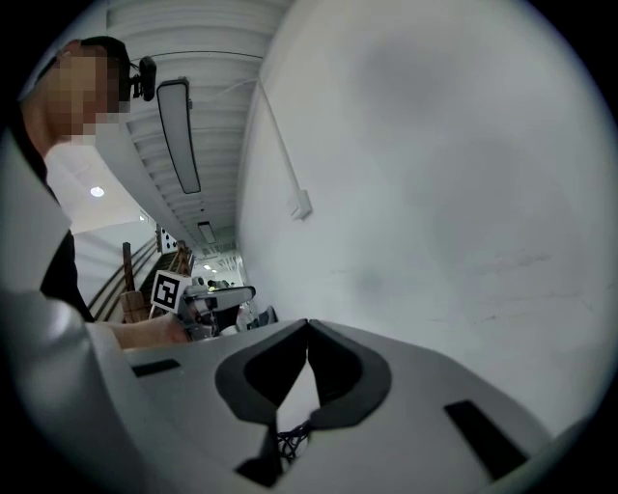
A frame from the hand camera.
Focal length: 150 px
Of the spot at pixel column 288, row 125 and the spot at pixel column 179, row 252, the more distant from the viewpoint is the spot at pixel column 179, row 252.
Between the spot at pixel column 184, row 284 and the spot at pixel column 271, row 227, the more distant from the lens is the spot at pixel column 271, row 227.
Of the two, the spot at pixel column 295, row 304 and the spot at pixel column 182, row 219, the farther is the spot at pixel column 182, row 219.
In camera coordinates, the spot at pixel column 276, row 306 has a depth of 1.273 metres.
The distance from the spot at pixel column 179, row 252 to the spot at pixel column 271, row 227 is 2.776 metres.
